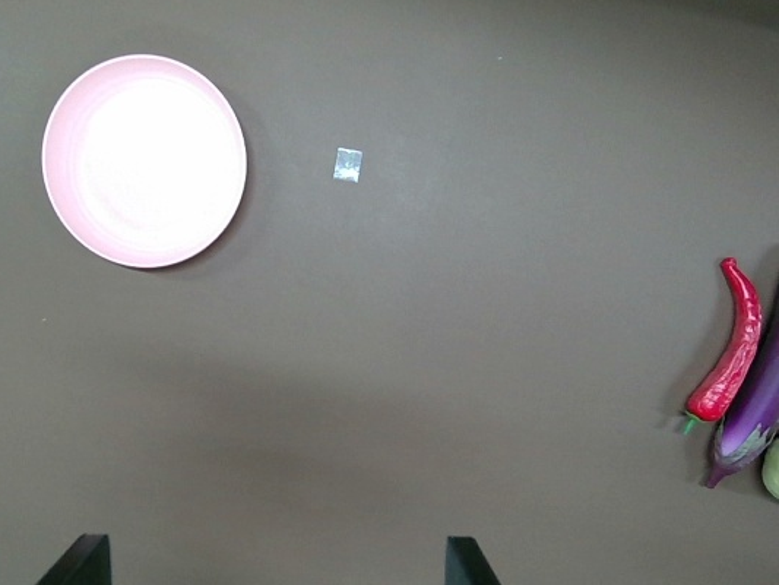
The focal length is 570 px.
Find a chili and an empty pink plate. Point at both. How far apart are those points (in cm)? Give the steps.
Chili: at (743, 345), depth ≈ 53.6 cm
Empty pink plate: at (145, 161), depth ≈ 55.6 cm
Difference across the image ≈ 60.4 cm
Depth difference = 55.6 - 53.6 = 2.0 cm
Total distance = √(difference across the image² + depth difference²) = √(60.4² + 2.0²) = 60.4 cm
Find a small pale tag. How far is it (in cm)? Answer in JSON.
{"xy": [350, 164], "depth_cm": 55.3}
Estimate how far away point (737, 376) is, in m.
0.536
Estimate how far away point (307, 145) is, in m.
0.552
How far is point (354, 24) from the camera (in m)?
0.537
